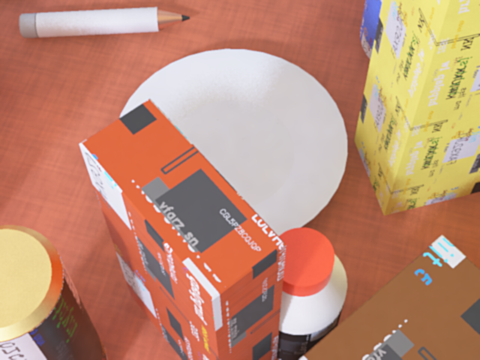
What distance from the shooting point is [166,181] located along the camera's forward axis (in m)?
0.326

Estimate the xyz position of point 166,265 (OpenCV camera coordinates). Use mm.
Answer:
(-30, 35, 336)

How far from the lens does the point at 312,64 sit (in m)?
0.563

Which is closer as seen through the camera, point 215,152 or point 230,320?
point 230,320

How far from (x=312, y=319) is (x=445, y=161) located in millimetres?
130

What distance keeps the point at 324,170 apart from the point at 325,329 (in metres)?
0.124

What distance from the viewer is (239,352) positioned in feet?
1.240

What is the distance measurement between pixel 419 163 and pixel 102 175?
0.197 meters

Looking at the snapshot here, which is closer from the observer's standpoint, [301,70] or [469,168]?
[469,168]

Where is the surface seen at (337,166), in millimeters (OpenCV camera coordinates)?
(60, -8, 504)

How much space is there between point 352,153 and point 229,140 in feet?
0.260

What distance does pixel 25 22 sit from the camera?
564 millimetres

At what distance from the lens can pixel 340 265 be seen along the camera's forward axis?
41.0 cm

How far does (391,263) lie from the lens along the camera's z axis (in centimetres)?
49.0

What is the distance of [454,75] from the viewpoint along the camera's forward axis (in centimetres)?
38.8

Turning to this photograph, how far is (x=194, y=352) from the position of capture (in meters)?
0.408

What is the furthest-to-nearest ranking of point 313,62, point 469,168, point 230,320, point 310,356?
point 313,62 > point 469,168 > point 310,356 > point 230,320
